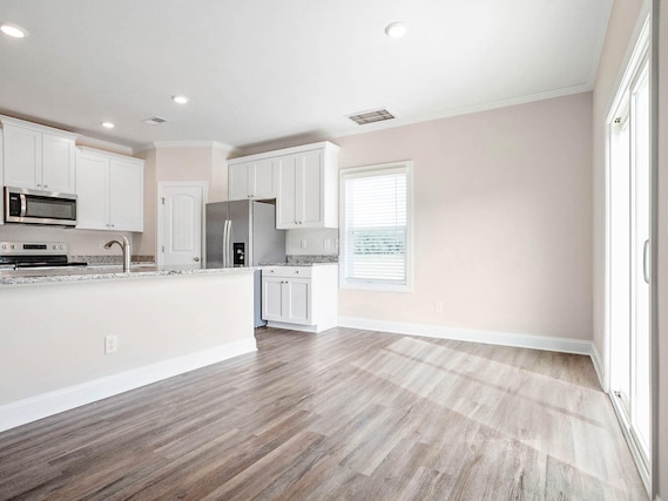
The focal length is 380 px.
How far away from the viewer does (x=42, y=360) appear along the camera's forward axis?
2.32m

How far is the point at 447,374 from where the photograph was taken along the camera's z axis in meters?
3.08

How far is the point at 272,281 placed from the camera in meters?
4.92

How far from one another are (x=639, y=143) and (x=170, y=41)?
3.18 metres

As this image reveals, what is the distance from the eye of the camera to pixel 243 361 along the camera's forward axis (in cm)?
343

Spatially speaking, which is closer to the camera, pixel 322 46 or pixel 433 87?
pixel 322 46

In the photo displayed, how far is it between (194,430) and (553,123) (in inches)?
161

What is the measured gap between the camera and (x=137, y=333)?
283 cm

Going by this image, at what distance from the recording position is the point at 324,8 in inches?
98.8

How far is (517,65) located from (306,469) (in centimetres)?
345

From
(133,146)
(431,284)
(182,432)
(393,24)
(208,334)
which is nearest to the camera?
(182,432)

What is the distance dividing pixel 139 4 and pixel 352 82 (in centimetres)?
184

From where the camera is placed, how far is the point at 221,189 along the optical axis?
5621 millimetres

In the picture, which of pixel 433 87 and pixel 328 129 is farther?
pixel 328 129

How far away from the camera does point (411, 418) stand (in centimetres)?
229

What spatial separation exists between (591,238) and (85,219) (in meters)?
5.91

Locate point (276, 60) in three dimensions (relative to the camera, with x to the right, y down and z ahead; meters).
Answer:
(-0.48, -1.60, 3.19)

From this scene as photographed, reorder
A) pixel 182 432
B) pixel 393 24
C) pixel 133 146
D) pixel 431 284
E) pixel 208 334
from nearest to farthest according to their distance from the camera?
pixel 182 432, pixel 393 24, pixel 208 334, pixel 431 284, pixel 133 146

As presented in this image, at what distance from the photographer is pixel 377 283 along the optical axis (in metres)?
4.81

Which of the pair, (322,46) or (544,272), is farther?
(544,272)

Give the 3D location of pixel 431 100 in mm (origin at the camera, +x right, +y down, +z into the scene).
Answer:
(1029, -1586, 3995)

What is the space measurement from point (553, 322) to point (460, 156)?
198cm

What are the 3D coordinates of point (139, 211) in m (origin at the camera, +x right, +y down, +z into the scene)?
(-2.90, -0.58, 5.66)
